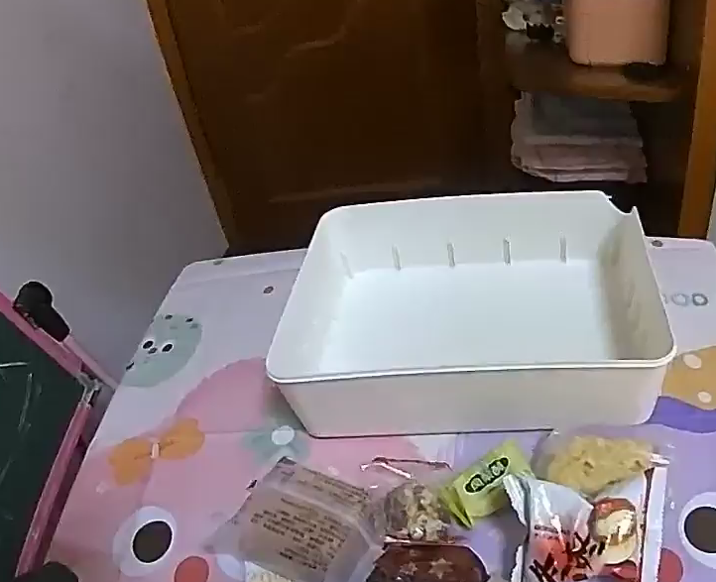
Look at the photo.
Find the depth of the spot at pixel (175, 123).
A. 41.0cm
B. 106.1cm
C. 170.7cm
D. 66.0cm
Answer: C
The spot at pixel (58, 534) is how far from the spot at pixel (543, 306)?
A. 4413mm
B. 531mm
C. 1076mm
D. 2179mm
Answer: B
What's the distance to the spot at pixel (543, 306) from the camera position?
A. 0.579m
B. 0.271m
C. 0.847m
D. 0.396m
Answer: A
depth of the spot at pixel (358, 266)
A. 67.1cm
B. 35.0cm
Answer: A
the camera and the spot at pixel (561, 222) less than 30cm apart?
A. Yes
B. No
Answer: B
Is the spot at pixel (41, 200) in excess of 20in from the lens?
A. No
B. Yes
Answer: B
